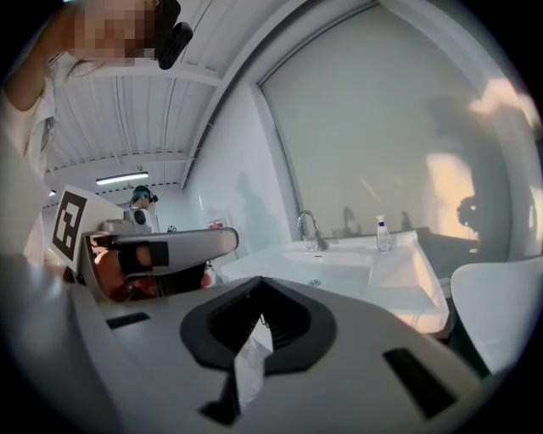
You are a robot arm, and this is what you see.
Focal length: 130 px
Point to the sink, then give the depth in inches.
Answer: <339, 259>, 23.3 inches
